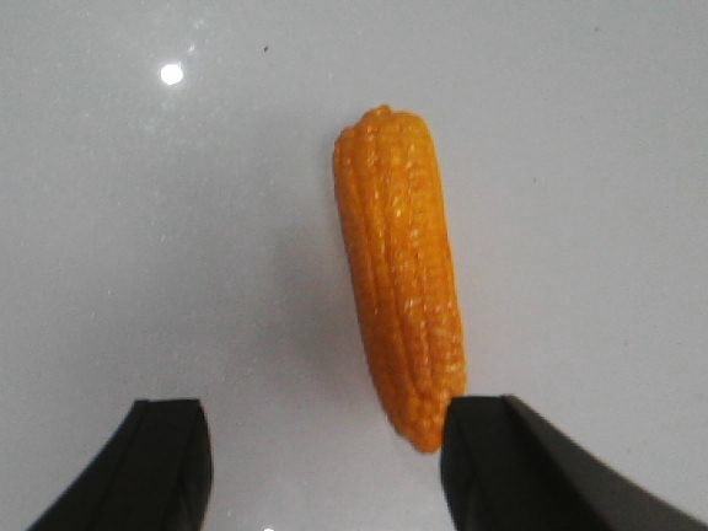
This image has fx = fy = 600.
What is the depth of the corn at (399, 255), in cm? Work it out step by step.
Real size ≈ 14.2 cm
Opposite edges: (375, 108), (432, 451)
Apparent size = sqrt((432 - 375)^2 + (451 - 108)^2) = 348 px
Distance = focal length * real size / apparent size = 600 * 14.2 / 348 = 24.5 cm
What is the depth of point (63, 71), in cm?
29.4
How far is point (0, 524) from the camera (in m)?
0.253
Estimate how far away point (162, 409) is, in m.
0.105
